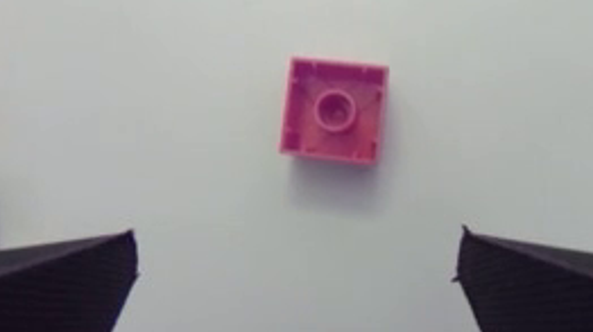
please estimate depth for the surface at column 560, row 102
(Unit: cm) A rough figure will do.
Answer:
17 cm.
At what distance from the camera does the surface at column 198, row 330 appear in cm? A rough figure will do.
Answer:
19 cm.
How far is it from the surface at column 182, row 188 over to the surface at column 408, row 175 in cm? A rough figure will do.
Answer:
8 cm.
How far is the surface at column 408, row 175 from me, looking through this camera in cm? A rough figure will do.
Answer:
18 cm.
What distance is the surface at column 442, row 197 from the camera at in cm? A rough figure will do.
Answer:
18 cm.
